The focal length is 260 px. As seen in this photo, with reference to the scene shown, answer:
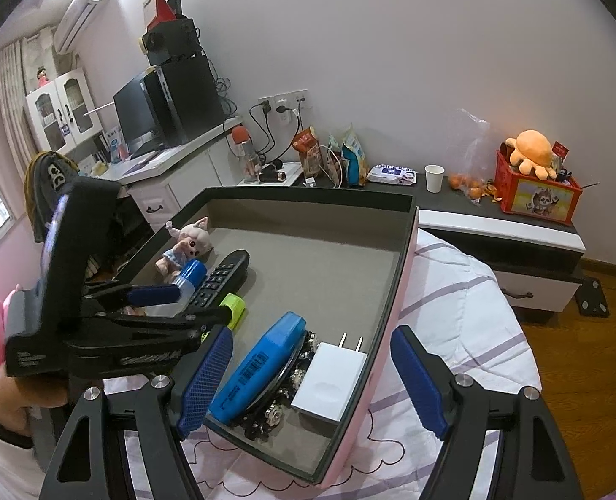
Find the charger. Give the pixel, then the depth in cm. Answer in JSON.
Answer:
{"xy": [330, 383], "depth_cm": 14.5}

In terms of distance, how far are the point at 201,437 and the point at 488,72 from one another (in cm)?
113.5

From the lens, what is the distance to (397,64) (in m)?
0.72

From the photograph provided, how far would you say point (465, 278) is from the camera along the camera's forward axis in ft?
0.67

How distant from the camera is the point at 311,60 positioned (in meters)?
0.83

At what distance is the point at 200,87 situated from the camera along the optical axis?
89.0cm

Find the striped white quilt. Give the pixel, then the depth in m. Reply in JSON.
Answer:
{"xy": [463, 311], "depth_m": 0.182}

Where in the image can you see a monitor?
(146,108)

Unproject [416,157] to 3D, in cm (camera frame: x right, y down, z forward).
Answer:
(43.2, -37.3, 93.3)

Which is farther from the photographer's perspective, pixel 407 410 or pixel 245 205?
pixel 245 205

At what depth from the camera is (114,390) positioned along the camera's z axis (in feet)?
0.60

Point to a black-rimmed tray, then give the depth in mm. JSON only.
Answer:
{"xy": [311, 193], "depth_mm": 274}

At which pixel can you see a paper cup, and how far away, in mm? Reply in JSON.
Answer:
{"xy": [434, 178], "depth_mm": 828}

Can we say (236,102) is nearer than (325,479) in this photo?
No

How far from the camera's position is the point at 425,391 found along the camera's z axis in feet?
0.24

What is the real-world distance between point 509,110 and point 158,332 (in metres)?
1.11

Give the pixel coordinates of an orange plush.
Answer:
(532,150)

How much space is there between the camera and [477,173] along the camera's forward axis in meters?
0.79

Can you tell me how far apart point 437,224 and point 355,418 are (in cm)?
74.2

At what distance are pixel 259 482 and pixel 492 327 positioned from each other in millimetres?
207

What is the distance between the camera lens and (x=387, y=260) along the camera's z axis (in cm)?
24.2

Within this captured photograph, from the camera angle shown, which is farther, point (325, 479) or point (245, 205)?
point (245, 205)

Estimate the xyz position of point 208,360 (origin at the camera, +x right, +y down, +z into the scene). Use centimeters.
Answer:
(-3.7, 4.1, 8.6)
